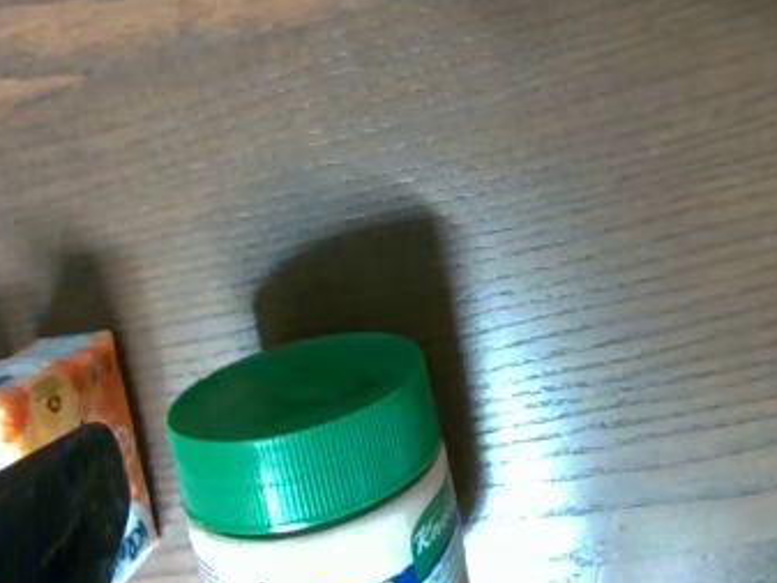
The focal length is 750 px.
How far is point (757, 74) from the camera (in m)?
0.202
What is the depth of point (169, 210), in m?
0.221
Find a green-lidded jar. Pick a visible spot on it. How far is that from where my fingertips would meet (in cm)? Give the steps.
Where the fingertips would meet: pixel (485, 483), depth ≈ 9.5 cm
Green-lidded jar: pixel (305, 434), depth ≈ 15.8 cm
Forward = object depth − fingertip depth = 15.8 − 9.5 = 6.3 cm
Right of the fingertips ≈ -3.8 cm
Down from the fingertips ≈ 1.3 cm
Total distance = √(forward² + right² + down²) = √(6.3² + (-3.8)² + 1.3²) = 7.5 cm
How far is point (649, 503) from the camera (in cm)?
22.7
